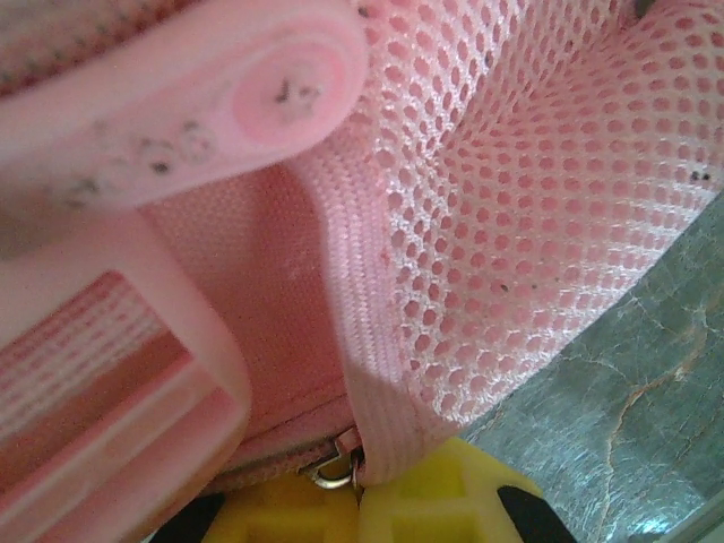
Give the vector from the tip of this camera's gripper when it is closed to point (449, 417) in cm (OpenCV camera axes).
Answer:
(1.2, -1.4, -3.2)

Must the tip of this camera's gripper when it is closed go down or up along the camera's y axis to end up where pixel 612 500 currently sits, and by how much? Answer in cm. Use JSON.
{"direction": "down", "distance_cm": 6.8}

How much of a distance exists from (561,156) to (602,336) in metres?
0.143

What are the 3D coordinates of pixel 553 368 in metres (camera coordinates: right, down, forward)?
(0.078, 0.038, 0.176)

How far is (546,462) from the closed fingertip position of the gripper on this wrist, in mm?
128

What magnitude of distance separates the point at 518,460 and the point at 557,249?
0.148 meters

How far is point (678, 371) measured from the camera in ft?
0.637

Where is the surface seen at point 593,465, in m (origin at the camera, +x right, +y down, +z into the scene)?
(0.103, 0.084, 0.191)

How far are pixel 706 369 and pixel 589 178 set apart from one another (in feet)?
0.633

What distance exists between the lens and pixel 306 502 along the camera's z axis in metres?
0.061

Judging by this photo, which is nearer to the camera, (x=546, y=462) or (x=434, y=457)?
(x=434, y=457)

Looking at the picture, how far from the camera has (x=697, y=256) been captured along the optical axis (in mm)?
185

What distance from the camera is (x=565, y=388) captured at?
0.179 m

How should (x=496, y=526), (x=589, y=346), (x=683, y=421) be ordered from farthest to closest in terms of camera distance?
(x=683, y=421), (x=589, y=346), (x=496, y=526)

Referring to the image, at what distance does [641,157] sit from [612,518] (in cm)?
20.3

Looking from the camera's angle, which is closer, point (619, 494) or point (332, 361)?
point (332, 361)

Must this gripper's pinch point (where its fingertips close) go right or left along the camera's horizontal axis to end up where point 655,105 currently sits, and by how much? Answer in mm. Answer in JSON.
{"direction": "right", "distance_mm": 42}

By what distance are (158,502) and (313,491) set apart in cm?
2.2

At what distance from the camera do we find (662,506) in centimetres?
20.8

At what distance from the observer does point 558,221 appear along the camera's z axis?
0.204 feet

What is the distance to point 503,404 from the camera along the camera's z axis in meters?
0.173

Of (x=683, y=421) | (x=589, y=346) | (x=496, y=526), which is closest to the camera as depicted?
(x=496, y=526)

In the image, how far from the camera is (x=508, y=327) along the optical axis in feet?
0.199

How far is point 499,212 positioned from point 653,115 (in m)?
0.027

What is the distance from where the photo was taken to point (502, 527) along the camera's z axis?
0.178ft

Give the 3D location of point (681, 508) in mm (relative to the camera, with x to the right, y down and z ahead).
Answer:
(156, 113, 212)
